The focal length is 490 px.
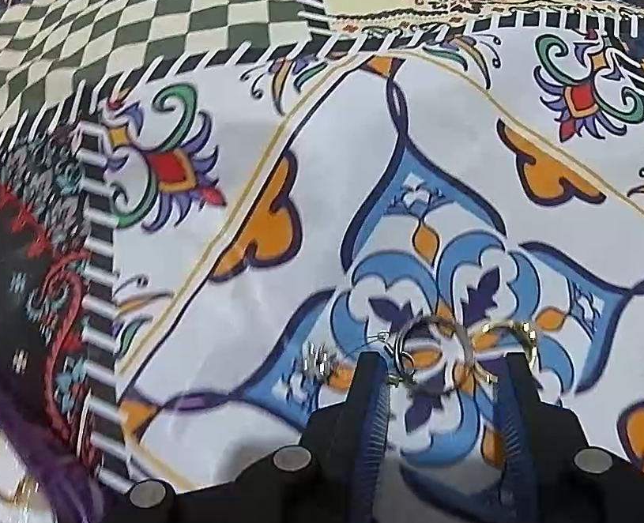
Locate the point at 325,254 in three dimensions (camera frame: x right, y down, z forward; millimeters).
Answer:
(1, -2, 134)

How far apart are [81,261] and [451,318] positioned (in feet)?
0.374

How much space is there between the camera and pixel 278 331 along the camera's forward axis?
0.129 m

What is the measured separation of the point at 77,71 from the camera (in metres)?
0.154

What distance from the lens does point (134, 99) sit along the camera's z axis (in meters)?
0.144

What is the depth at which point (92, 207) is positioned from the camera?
14.7 cm

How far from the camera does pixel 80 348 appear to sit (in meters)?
0.128

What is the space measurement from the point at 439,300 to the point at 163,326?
7.7cm

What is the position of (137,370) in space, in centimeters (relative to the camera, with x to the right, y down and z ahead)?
(-5.2, 2.9, 12.4)

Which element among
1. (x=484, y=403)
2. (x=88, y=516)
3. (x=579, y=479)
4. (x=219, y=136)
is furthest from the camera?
(x=219, y=136)

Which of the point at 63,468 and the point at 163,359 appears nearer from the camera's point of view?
the point at 63,468

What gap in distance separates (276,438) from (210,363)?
26 mm

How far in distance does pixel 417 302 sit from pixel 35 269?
4.85 inches

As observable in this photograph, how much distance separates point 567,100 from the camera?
0.145m

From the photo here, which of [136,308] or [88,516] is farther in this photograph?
[136,308]

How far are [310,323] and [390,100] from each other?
6.8 centimetres

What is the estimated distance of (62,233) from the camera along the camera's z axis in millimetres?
145

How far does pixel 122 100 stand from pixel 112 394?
0.089 metres

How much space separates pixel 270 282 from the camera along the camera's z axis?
13.3 cm

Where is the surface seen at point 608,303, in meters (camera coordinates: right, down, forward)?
(0.086, 0.014, 0.129)

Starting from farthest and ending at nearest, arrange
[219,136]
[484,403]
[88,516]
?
[219,136] → [484,403] → [88,516]

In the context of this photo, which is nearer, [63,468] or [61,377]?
[63,468]

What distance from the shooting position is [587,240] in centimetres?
13.5
